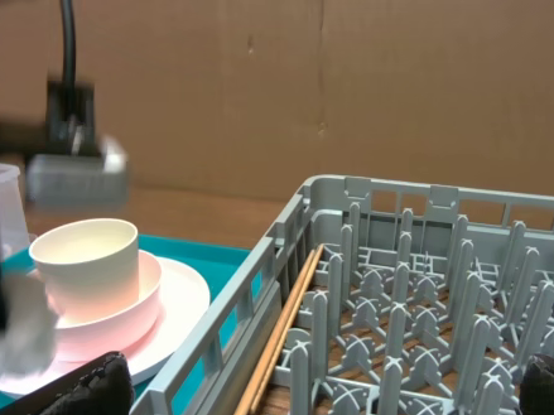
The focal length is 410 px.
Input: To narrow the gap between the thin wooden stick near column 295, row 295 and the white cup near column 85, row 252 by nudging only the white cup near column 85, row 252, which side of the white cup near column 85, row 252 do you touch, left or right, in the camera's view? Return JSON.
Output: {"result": "left"}
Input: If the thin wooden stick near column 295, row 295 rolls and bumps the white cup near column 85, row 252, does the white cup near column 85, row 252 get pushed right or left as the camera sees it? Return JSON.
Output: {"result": "left"}
